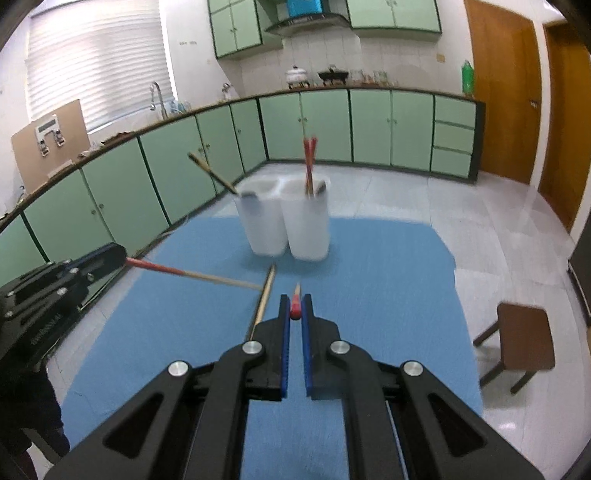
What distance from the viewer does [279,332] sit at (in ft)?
0.301

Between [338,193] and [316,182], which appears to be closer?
[316,182]

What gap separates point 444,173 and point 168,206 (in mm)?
2221

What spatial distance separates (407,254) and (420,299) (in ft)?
0.321

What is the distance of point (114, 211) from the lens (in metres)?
1.092

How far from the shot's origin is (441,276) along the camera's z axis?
1.046 ft

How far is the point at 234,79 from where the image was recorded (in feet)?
7.621

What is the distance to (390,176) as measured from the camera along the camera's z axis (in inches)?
72.80

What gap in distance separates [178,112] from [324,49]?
1624mm

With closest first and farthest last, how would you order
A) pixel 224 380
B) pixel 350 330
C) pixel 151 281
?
pixel 224 380 < pixel 350 330 < pixel 151 281

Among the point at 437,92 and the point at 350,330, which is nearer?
the point at 350,330

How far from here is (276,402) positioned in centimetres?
21.5

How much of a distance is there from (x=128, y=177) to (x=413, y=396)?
1.562 meters

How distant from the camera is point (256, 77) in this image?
7.788ft

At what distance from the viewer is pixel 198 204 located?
169.2cm

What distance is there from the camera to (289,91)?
6.198 ft

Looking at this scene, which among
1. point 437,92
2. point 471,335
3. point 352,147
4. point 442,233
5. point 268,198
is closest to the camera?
point 268,198

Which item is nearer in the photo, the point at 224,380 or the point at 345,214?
the point at 224,380

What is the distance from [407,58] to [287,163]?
1718 mm

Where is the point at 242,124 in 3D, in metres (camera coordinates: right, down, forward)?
(-0.487, -1.071, 1.957)

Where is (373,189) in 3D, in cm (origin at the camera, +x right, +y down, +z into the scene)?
(58.7, -37.7, 167.8)

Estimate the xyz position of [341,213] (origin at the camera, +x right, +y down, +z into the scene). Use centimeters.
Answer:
(29.1, -17.0, 146.0)

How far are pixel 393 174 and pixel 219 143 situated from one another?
150.1cm
